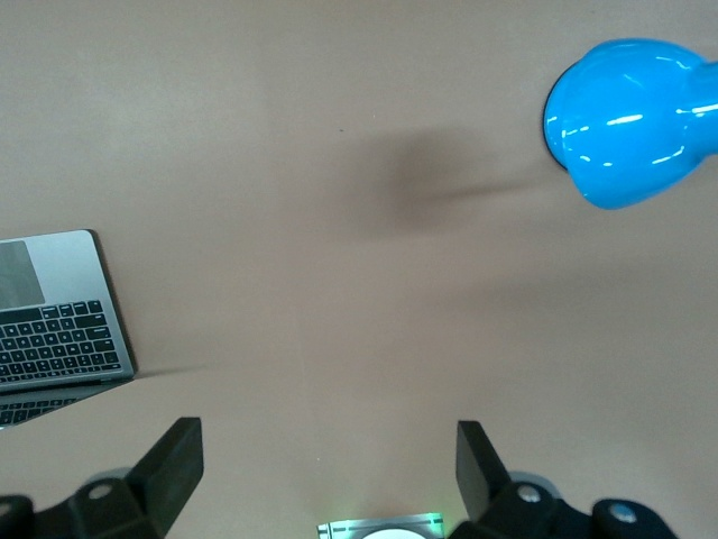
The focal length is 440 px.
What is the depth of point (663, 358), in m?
0.604
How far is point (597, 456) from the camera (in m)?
0.648
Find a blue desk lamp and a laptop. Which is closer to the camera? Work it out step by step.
Blue desk lamp: at (628, 125), depth: about 28.5 cm
Laptop: at (56, 326), depth: about 56.9 cm
Compare the depths: 28.5 < 56.9
Closer: blue desk lamp
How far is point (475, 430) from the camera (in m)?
0.137
